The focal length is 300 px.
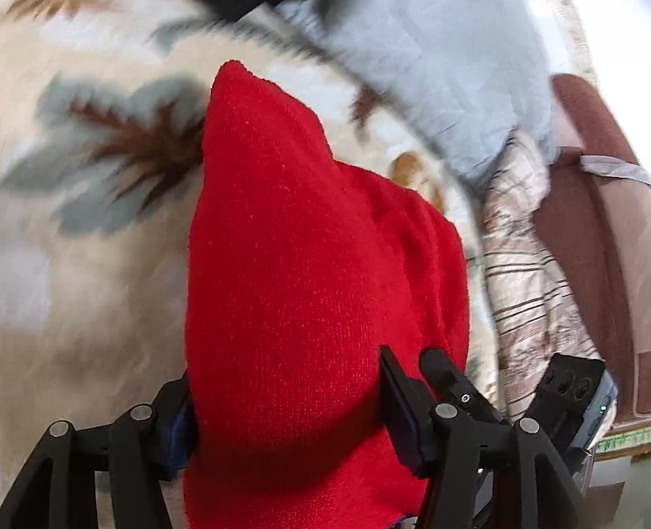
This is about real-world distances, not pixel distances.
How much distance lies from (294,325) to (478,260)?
1.534 feet

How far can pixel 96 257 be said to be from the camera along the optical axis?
11.0cm

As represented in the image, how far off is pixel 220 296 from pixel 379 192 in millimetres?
130

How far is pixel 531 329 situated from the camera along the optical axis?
1.429 ft

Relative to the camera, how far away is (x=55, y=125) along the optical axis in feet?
0.331

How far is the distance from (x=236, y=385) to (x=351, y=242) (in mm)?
60

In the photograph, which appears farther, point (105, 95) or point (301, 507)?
point (105, 95)

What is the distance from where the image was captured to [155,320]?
12.5 centimetres

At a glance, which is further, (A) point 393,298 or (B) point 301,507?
(A) point 393,298

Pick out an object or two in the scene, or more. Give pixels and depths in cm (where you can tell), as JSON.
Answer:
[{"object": "leaf-patterned blanket", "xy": [38, 247], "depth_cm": 8.8}, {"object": "brown armchair", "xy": [612, 247]}, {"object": "striped patterned pillow", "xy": [529, 257], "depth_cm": 49.9}, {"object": "red knitted garment", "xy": [308, 296], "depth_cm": 8.7}]

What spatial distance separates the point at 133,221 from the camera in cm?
12.8

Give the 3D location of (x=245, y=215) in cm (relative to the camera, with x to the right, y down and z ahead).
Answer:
(-2.5, -1.6, 9.3)

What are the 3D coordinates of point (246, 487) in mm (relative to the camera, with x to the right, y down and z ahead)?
(-23, 69, 73)

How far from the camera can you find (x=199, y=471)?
76 mm

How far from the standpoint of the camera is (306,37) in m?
0.280

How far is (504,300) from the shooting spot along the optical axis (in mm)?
449

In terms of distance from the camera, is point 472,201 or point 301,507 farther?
point 472,201

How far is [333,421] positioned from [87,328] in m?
0.109
